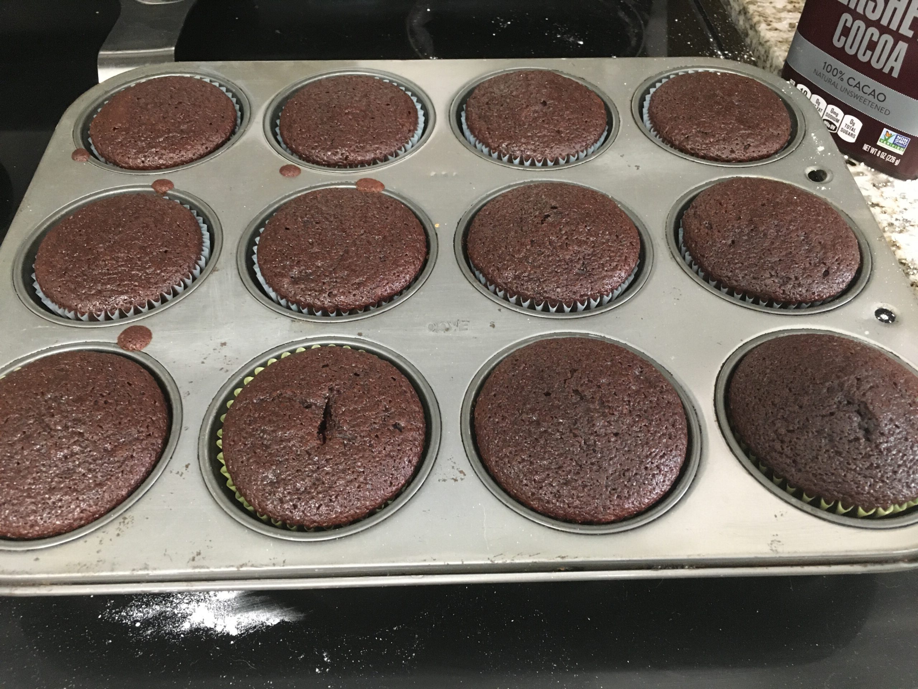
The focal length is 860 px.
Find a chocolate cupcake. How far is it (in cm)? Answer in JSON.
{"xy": [580, 429], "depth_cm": 27.2}
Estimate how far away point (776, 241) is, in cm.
31.3
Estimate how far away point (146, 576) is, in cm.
24.3
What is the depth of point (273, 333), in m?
0.293
